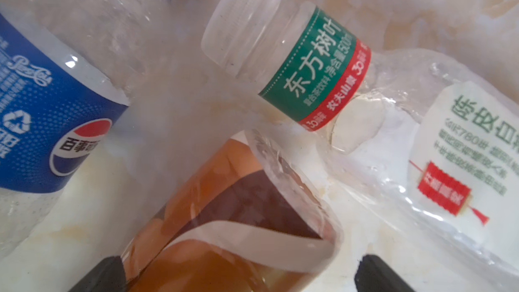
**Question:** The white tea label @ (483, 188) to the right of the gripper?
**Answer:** Yep

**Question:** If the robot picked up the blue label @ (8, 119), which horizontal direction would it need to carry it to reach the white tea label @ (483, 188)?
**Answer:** Right

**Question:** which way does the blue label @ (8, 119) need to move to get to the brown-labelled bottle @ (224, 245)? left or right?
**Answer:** Right

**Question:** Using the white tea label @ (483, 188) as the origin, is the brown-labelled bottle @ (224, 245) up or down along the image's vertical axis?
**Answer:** Down

